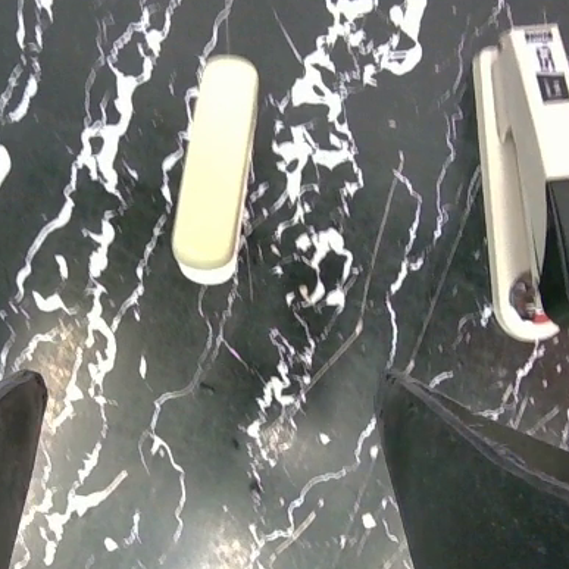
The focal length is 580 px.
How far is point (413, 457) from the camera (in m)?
0.12
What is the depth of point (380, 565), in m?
0.30
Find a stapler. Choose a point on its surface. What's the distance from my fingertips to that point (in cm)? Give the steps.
Where the fingertips would meet: pixel (210, 388), depth ≈ 14.9 cm
Stapler: pixel (537, 160), depth ≈ 26.1 cm
Forward = object depth - fingertip depth = 26.1 - 14.9 = 11.2 cm
Right of the fingertips ≈ 14.8 cm
Down from the fingertips ≈ -8.9 cm
Distance = √(forward² + right² + down²) = √(11.2² + 14.8² + (-8.9)²) = 20.6 cm
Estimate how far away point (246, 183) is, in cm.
27.8
